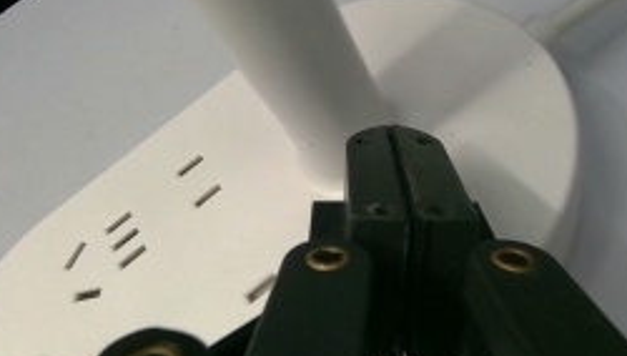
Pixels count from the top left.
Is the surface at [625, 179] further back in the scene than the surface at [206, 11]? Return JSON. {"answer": true}
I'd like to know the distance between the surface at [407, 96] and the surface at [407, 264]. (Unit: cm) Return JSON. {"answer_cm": 7.0}
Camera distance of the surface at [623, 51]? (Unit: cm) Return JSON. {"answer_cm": 15.4}
